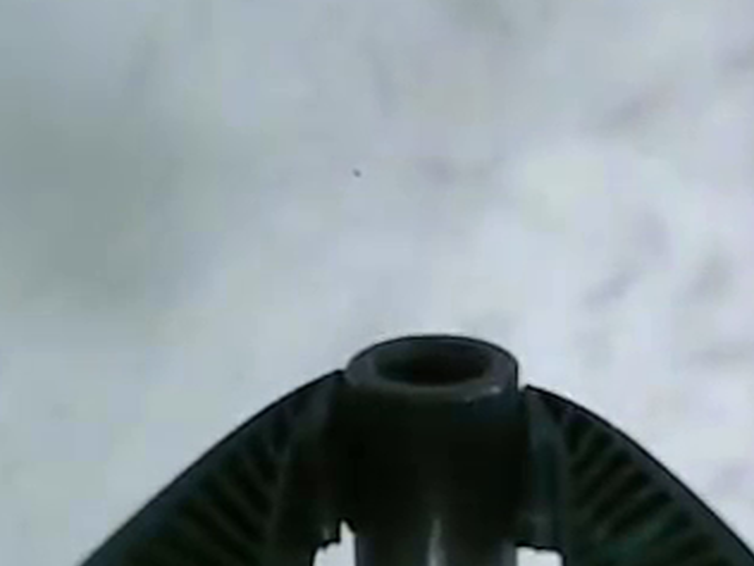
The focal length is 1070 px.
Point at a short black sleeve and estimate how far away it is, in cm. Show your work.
Location: (435, 531)
Edges: (342, 515), (526, 515)
Apparent span = 526 − 342 = 184 px
Real span ≈ 2.1 cm
Depth = focal length × real span / apparent span = 1070 × 2.1 / 184 = 12.2 cm
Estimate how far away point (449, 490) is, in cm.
11.9
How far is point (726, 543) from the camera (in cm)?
10.2
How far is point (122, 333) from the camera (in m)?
0.168
